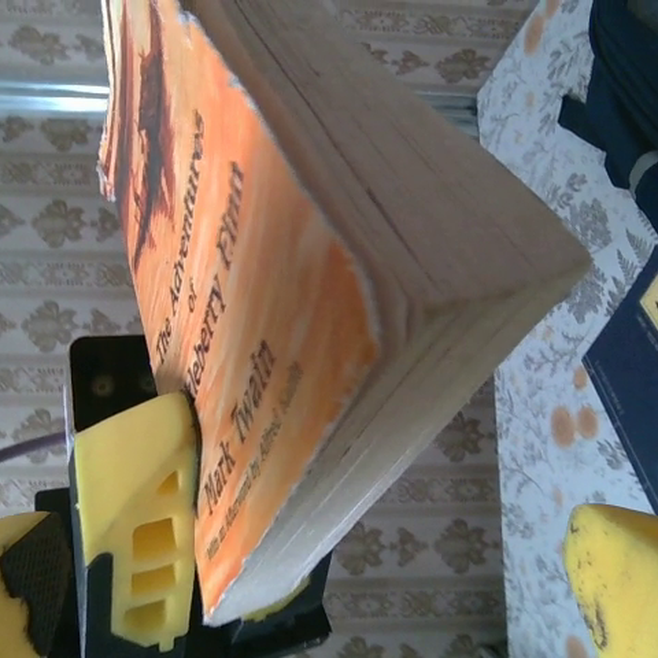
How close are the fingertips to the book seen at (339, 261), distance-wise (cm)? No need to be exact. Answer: about 6 cm
